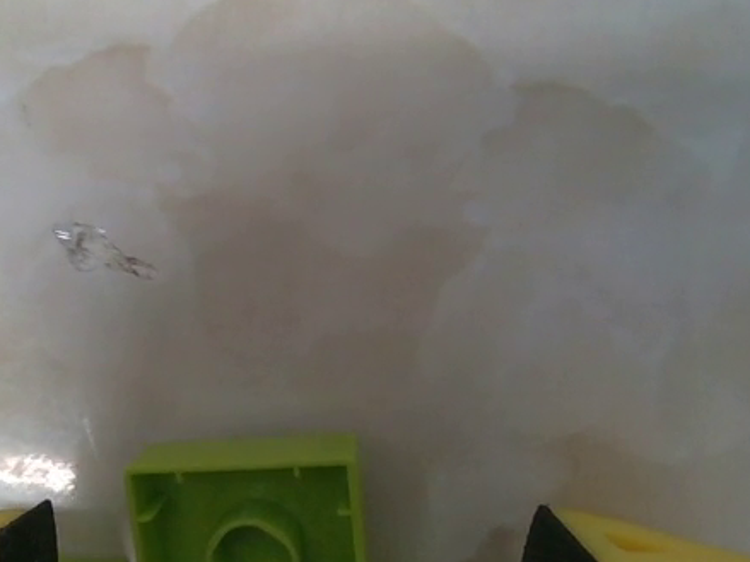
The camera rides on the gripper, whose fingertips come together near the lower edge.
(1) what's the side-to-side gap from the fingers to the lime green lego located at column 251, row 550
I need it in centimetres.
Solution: 0.5 cm to the left.
